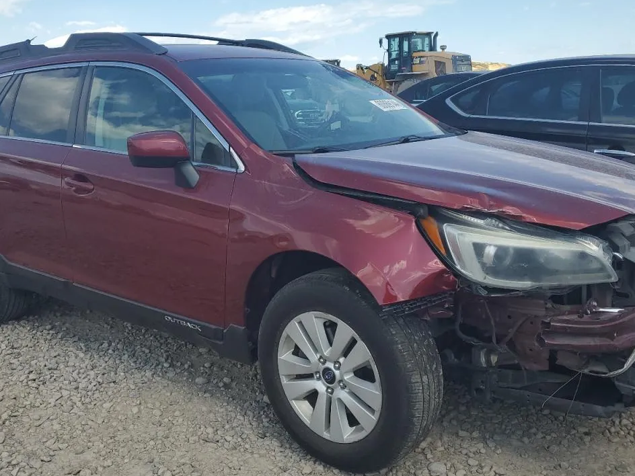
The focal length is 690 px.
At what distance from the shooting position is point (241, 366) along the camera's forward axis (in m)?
3.97

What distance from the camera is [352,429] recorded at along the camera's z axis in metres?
2.85

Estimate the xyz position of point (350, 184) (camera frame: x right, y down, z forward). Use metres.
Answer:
(0.13, -0.21, 2.76)

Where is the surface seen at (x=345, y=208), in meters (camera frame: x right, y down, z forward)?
(0.11, -0.12, 2.74)

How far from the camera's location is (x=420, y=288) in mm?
2550

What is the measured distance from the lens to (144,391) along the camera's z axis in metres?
3.71

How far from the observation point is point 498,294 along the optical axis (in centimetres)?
255

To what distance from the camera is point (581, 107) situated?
17.9 feet

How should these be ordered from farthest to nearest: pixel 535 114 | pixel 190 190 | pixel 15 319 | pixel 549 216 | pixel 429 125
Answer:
pixel 535 114, pixel 15 319, pixel 429 125, pixel 190 190, pixel 549 216

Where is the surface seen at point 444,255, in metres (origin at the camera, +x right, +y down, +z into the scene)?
(0.47, 0.07, 2.56)

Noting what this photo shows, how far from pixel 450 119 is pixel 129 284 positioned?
3.54 meters

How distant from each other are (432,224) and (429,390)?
63 cm

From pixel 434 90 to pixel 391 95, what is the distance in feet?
32.3

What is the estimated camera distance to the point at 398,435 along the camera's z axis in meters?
2.68

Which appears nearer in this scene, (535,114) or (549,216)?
(549,216)

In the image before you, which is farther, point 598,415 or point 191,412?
point 191,412

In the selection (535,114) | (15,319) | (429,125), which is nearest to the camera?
(429,125)

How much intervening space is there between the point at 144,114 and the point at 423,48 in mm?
20702

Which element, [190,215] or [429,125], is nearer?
[190,215]

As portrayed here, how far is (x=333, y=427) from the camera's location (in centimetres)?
288

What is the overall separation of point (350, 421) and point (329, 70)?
7.06 ft

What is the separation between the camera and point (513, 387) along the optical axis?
2.70 meters

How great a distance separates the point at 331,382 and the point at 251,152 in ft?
3.49
